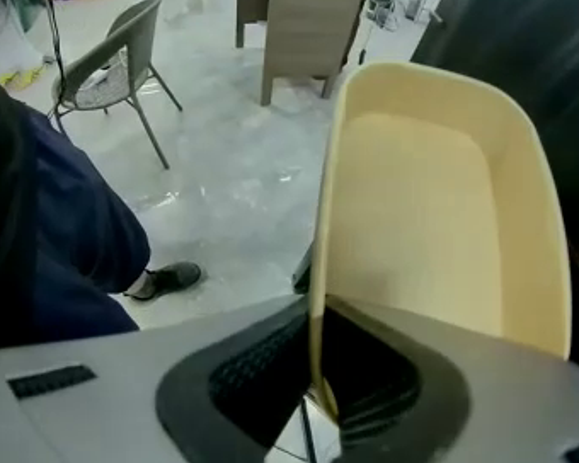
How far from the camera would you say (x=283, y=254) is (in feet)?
3.361

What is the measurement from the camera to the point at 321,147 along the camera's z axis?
4.151ft

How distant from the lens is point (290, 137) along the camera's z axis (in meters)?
1.274

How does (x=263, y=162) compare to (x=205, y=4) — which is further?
(x=205, y=4)

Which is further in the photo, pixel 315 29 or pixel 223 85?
pixel 223 85

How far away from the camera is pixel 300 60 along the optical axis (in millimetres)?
1127

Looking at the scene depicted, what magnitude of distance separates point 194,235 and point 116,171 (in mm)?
520

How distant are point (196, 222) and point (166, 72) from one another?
112.1 cm

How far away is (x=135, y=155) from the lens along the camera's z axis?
1.125m

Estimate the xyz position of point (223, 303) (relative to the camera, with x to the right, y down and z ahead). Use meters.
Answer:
(-0.234, 0.261, 0.931)

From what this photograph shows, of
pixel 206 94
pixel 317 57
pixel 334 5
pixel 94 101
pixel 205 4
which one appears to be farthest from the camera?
pixel 205 4

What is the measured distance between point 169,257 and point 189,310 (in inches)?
8.42

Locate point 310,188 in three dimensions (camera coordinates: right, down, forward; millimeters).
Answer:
(96, -196, 1156)

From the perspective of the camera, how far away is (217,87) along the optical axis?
1380 mm

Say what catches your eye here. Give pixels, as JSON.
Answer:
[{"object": "container", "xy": [447, 201]}]

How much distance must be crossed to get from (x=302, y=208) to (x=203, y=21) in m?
1.971

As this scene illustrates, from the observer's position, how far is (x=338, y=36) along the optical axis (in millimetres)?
1045

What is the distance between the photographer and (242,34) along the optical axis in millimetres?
1495
